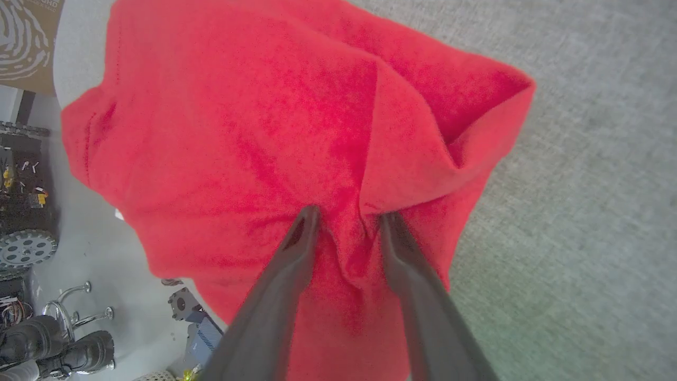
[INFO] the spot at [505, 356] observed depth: 0.09 meters
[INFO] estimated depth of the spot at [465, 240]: 0.09 meters
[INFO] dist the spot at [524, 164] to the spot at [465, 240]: 0.03 meters
